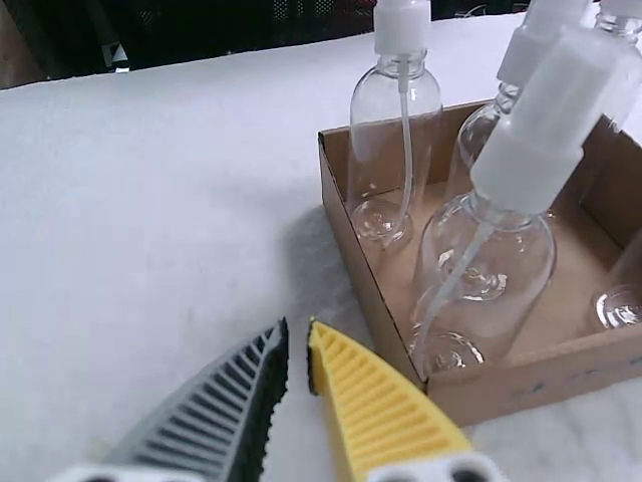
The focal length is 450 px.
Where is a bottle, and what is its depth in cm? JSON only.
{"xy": [395, 105], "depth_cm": 20.7}
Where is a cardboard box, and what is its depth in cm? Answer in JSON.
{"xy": [563, 356], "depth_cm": 17.1}
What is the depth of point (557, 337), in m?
0.242
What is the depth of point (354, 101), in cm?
22.0
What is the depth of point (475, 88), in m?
0.390
